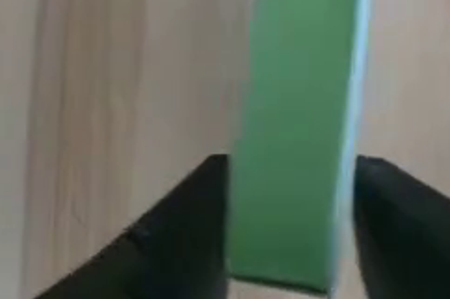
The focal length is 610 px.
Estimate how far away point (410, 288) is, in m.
0.08
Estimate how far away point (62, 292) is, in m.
0.06
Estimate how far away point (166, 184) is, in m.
0.17
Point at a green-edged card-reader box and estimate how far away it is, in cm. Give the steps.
Position in the image: (309, 38)
Opposite edges: (255, 13), (366, 24)
Apparent span = sqrt((366 - 255)^2 + (24 - 13)^2) = 112 px
Physical span: about 1.5 cm
Depth = focal length * physical span / apparent span = 610 * 1.5 / 112 = 8.2 cm
